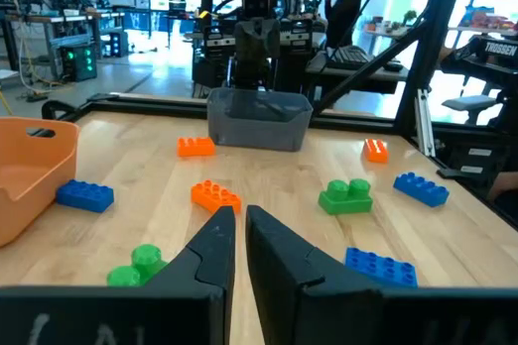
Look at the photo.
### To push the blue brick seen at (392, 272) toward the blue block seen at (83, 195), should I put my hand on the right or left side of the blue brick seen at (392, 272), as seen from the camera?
right

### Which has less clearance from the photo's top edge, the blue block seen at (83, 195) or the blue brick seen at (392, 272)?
the blue block

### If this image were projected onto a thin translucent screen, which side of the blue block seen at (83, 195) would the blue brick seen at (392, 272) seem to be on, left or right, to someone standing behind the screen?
left

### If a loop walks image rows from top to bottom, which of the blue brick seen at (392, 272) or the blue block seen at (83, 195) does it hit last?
the blue brick

